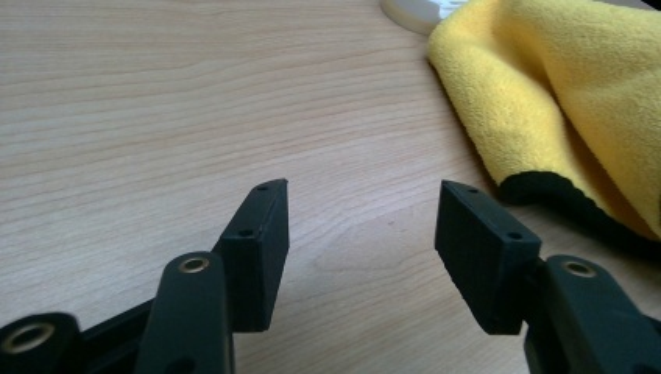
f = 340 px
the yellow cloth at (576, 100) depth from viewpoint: 0.18 meters
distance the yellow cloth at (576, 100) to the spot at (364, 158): 0.12 meters
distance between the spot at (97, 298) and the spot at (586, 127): 0.23 meters
